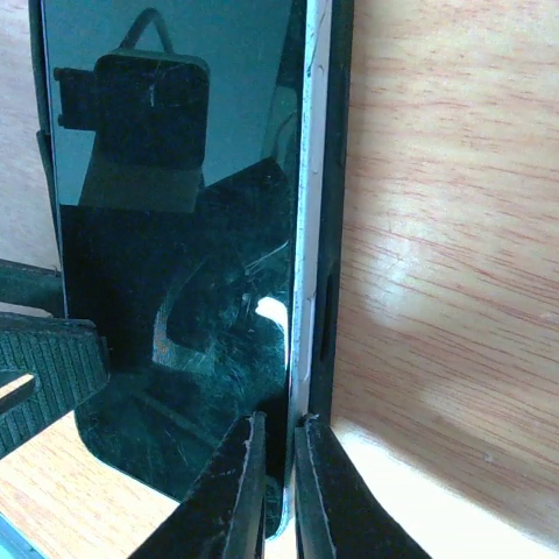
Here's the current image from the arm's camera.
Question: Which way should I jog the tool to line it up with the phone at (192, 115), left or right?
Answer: left

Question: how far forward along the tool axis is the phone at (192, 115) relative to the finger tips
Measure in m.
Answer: 0.025 m

